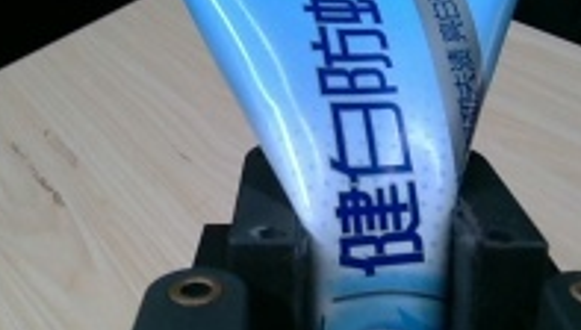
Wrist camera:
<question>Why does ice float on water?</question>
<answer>Ice floats because it is less dense than liquid water.</answer>
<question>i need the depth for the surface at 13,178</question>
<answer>The surface at 13,178 has a depth from the camera of 439 millimeters.</answer>
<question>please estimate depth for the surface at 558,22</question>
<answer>Seen from the camera, the surface at 558,22 lies at a depth of 1401 millimeters.</answer>
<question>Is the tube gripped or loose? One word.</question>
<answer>Gripped</answer>
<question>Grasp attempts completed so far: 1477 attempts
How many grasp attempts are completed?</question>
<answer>1477 grasp attempts have been completed so far.</answer>
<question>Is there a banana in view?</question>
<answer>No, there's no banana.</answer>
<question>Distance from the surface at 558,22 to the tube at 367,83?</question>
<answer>Between the tube at 367,83 and the surface at 558,22, the distance is 1471 millimeters.</answer>
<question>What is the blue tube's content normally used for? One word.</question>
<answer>Toothbrushing</answer>
